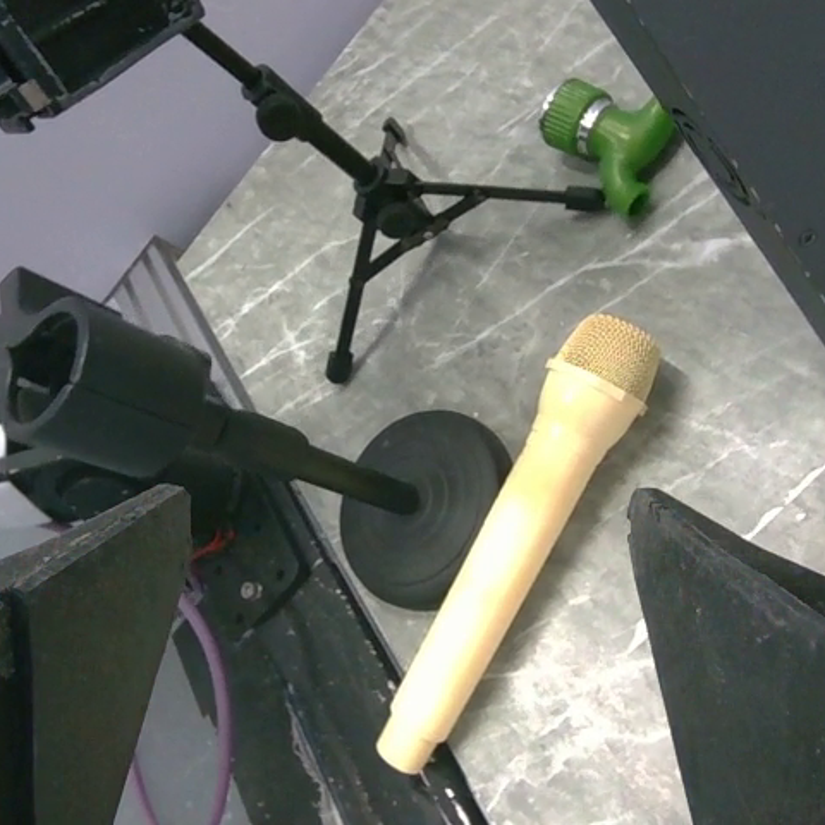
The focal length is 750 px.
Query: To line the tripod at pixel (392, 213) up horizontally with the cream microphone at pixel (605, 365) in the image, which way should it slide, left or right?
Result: right
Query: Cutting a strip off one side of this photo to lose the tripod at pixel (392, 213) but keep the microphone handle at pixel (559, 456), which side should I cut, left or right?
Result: left
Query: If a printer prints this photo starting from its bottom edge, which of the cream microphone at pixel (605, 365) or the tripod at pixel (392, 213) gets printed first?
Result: the cream microphone
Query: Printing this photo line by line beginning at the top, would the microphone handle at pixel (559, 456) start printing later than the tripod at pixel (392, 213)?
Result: yes
